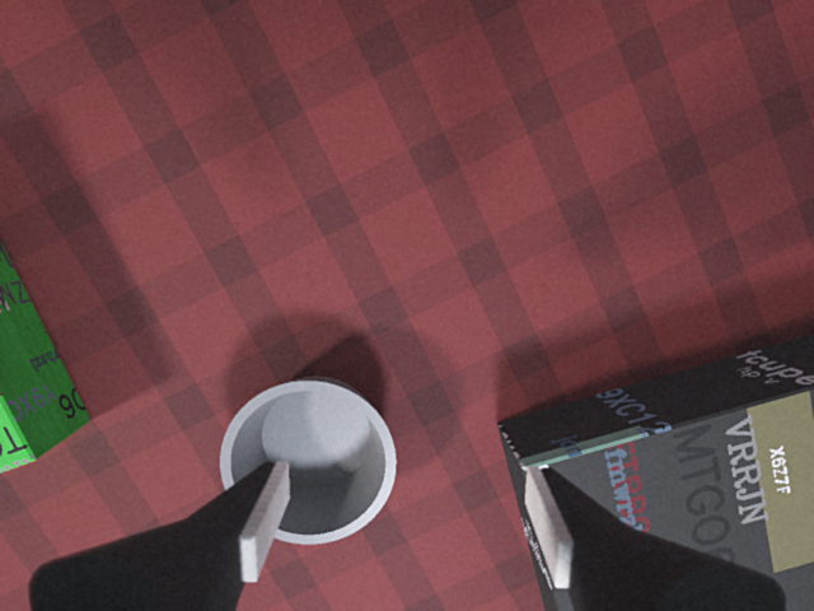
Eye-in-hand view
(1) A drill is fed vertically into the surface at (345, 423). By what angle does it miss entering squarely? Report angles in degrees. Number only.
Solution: 0
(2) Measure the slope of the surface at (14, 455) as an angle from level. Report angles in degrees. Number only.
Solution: 0
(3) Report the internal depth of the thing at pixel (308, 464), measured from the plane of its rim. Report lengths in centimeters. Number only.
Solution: 2
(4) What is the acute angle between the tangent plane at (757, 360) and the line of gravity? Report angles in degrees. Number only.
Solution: 0
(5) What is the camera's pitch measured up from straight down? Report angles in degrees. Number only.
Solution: 10
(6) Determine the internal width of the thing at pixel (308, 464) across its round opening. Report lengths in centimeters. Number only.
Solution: 5
